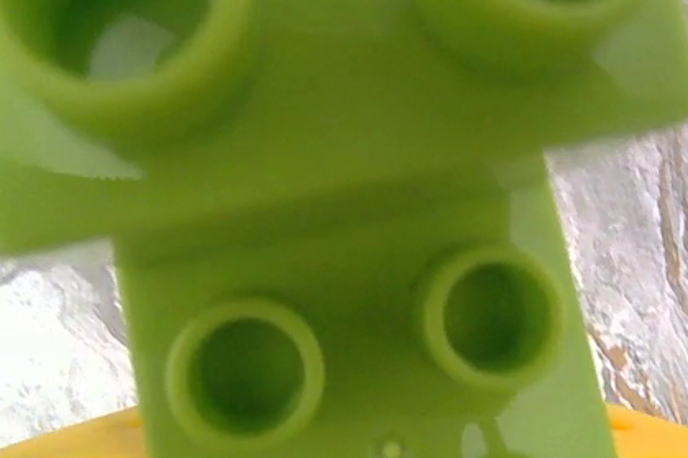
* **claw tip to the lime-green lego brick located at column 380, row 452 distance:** 4.5 centimetres
